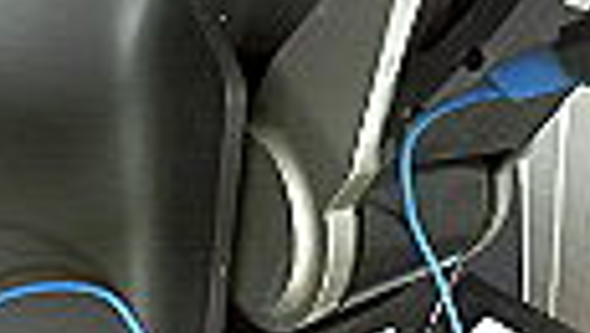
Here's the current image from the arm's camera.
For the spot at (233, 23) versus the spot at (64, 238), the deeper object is the spot at (233, 23).
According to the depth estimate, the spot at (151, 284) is 25.5 cm from the camera.
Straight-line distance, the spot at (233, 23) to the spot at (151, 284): 15.9 cm.
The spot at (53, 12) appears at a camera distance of 20.7 cm.
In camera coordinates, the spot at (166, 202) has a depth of 24.6 cm.
